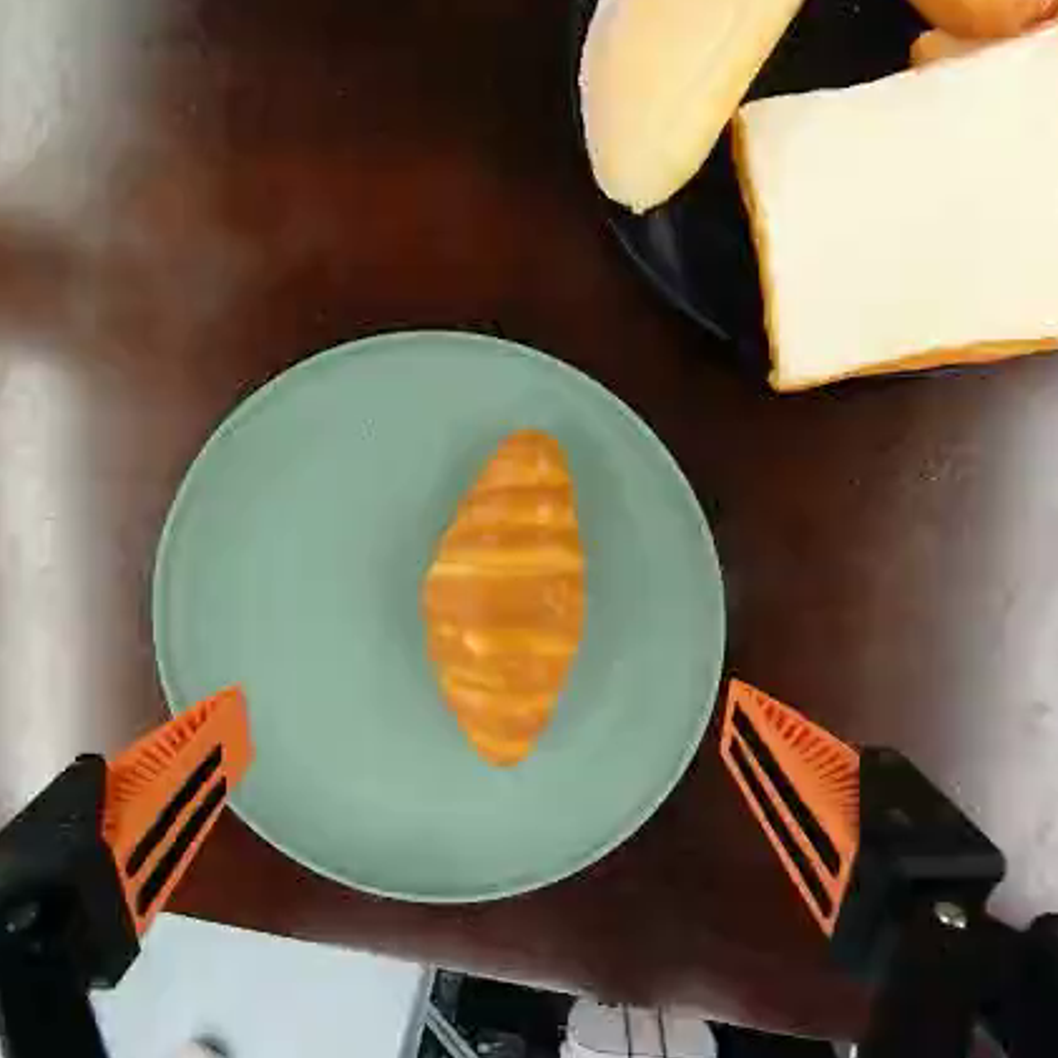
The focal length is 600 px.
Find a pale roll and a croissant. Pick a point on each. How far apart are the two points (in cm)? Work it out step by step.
Pale roll: at (689, 51), depth ≈ 20.1 cm
Croissant: at (506, 599), depth ≈ 23.5 cm
Gap in the image plane ≈ 19.8 cm
Depth gap = 23.5 - 20.1 = 3.4 cm
Total distance = √(gap in the image plane² + depth gap²) = √(19.8² + 3.4²) = 20.1 cm
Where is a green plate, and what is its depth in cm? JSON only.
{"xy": [260, 541], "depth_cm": 28.4}
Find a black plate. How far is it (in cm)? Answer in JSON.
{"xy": [672, 260], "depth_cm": 25.4}
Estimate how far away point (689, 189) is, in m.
0.251
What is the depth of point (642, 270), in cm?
24.8
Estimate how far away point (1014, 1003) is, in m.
0.103
